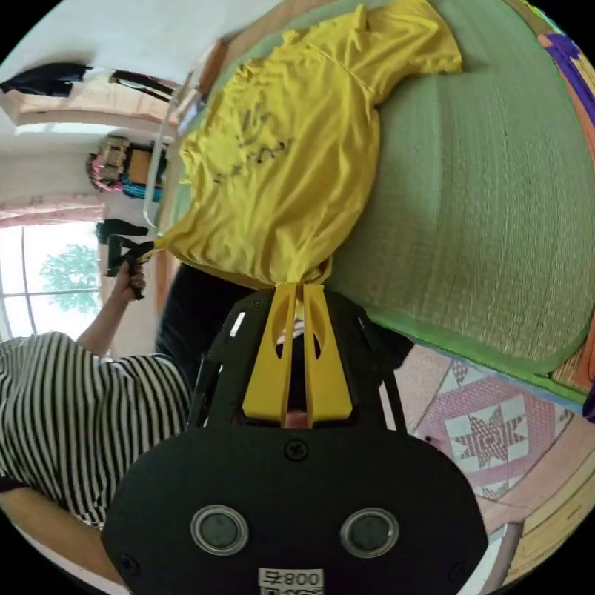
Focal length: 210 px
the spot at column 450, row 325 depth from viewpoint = 6.8 in
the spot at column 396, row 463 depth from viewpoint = 1.6 in
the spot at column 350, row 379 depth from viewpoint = 2.7 in
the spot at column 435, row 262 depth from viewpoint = 7.0 in
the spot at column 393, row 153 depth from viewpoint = 7.6 in
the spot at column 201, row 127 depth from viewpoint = 20.6 in
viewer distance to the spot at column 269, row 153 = 12.1 in
